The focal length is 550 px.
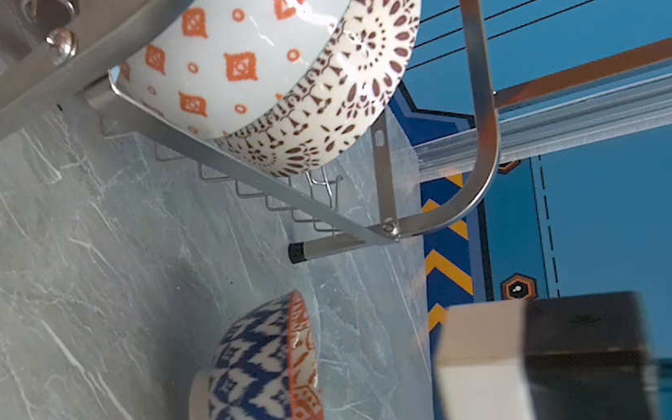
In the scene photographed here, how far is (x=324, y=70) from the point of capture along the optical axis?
231 mm

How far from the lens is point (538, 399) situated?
15.6 centimetres

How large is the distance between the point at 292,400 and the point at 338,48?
0.130 meters

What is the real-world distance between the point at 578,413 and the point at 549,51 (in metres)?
0.742

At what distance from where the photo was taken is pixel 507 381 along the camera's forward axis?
156 millimetres

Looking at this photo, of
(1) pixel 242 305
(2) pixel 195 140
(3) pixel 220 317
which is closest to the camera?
(2) pixel 195 140

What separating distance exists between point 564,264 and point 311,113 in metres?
0.731

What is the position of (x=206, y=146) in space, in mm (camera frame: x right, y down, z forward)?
(-49, -23, 209)

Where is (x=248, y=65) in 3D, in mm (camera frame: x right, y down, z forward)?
(-29, -43, 183)

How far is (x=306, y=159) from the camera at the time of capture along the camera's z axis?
0.839 ft

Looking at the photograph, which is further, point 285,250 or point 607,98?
point 607,98

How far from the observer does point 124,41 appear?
0.476 ft

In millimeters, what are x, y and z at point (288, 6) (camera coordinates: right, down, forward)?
(-16, -56, 177)

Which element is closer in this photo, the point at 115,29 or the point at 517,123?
the point at 115,29

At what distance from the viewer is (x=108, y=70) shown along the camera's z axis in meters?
0.154

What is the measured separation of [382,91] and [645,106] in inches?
30.00

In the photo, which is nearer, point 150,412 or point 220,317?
point 150,412

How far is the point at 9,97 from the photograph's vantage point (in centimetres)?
15.8

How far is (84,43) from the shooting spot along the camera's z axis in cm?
14.6

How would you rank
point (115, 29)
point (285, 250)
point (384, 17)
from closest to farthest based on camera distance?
point (115, 29) < point (384, 17) < point (285, 250)

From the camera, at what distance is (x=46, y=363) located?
0.210 meters

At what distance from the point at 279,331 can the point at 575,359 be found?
0.121m

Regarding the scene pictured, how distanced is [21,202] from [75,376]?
0.255 ft
